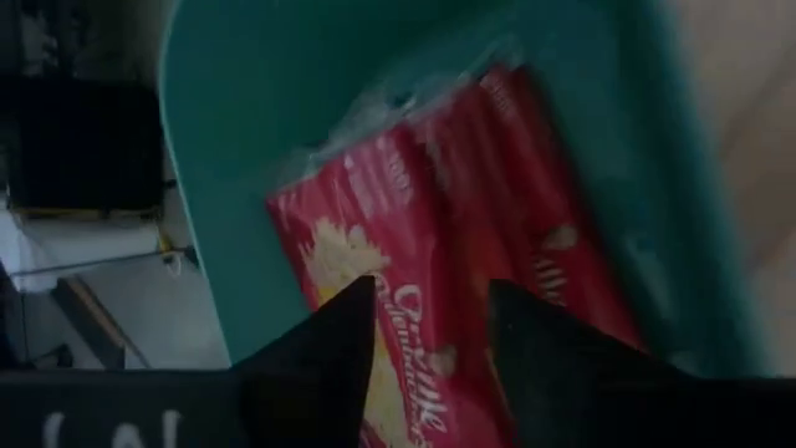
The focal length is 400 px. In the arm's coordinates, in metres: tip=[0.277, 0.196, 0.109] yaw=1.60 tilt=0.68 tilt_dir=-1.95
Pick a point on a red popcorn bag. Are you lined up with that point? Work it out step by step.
Red popcorn bag: pixel (573, 273)
Where the gripper would land if lowered straight down: (516, 265)
Offset right in the picture ≈ 0.015 m
Offset up in the picture ≈ -0.005 m
Picture right, in the arm's axes = (cos(yaw), sin(yaw)) = (cos(1.60), sin(1.60)) = (-0.029, 1.000)
Picture up, in the arm's axes = (-sin(yaw), cos(yaw)) = (-1.000, -0.029)
Move = offset right · picture right + offset up · picture up = 0.015 · (-0.029, 1.000) + (-0.005) · (-1.000, -0.029) = (0.005, 0.015) m
Goal = tip + move = (0.277, 0.196) + (0.005, 0.015) = (0.282, 0.211) m
Length of the move = √(0.005² + 0.015²) = 0.016 m
Lined up (within 0.02 m)? 0.016 < 0.02, so yes
